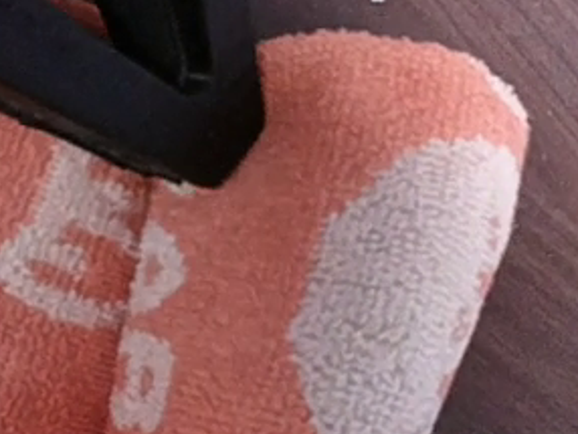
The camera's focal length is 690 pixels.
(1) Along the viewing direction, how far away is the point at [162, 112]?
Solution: 8.4 centimetres.
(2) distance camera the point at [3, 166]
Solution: 10.9 centimetres.
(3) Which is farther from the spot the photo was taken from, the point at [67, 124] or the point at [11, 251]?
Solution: The point at [11, 251].
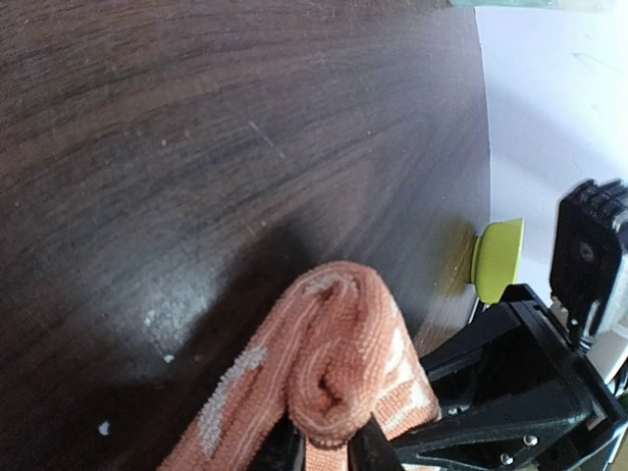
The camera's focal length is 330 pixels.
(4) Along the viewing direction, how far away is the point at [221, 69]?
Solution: 6.4 centimetres.
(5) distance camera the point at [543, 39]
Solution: 30.7 centimetres.
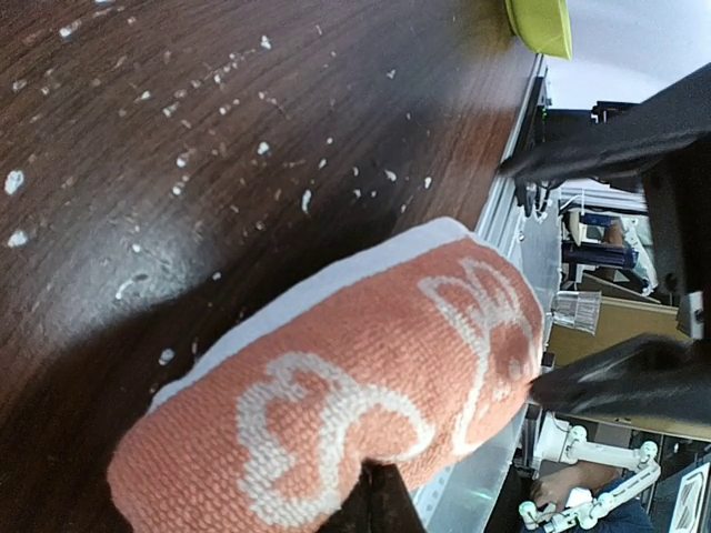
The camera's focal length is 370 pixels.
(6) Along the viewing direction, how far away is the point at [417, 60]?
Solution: 14.6 centimetres.
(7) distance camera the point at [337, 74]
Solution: 10.6 centimetres.
